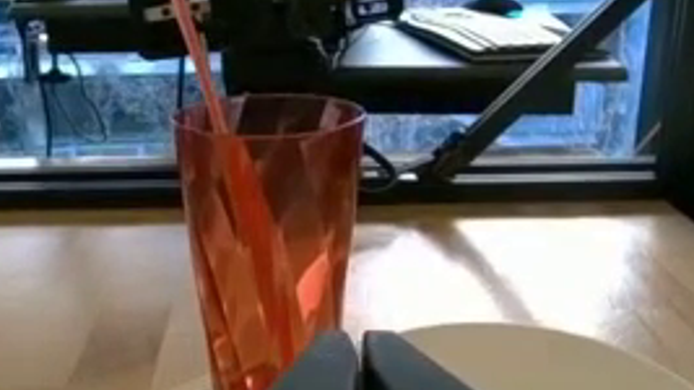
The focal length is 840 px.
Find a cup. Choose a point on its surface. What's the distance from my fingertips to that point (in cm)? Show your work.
Where the fingertips would meet: pixel (338, 369), depth ≈ 11.0 cm
Cup: pixel (289, 178), depth ≈ 36.9 cm
Forward = object depth − fingertip depth = 36.9 − 11.0 = 25.9 cm
Right of the fingertips ≈ 0.3 cm
Down from the fingertips ≈ -3.8 cm
Total distance = √(forward² + right² + down²) = √(25.9² + 0.3² + (-3.8)²) = 26.2 cm
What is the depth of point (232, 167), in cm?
36.8
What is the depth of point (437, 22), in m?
1.24
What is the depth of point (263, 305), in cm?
39.8
